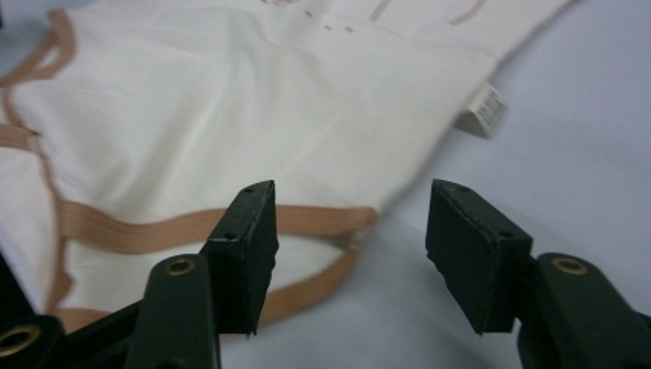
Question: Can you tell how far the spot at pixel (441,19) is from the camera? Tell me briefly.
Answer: 19.0 centimeters, roughly.

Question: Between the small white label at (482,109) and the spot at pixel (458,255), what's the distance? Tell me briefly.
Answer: 9.5 centimeters

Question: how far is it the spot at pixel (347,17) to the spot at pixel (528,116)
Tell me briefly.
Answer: About 12.1 centimeters, straight-line.

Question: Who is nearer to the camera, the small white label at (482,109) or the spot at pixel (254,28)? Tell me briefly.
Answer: The small white label at (482,109), by the look of it.

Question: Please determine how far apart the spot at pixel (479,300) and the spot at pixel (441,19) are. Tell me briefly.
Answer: Close to 17.1 centimeters.

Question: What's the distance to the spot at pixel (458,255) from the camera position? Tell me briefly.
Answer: Around 8.0 centimeters.

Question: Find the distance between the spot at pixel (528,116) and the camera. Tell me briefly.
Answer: Maybe 14.7 centimeters.

